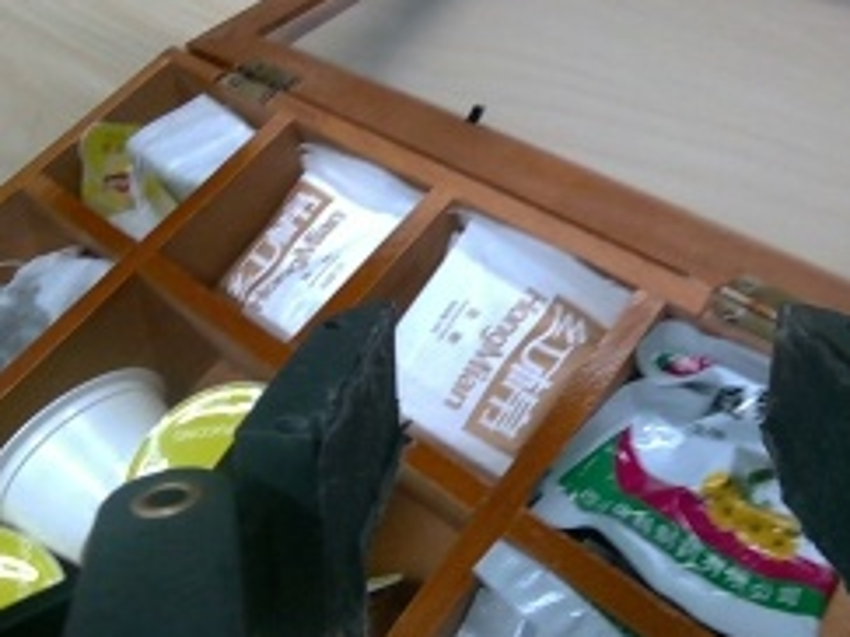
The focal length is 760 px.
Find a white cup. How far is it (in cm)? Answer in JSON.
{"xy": [57, 470], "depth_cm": 18.1}
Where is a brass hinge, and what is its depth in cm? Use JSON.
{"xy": [746, 302], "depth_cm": 16.9}
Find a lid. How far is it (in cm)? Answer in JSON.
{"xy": [830, 82], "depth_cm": 26.6}
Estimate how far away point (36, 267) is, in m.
0.222
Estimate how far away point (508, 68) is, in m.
0.298
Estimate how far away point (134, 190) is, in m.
0.249
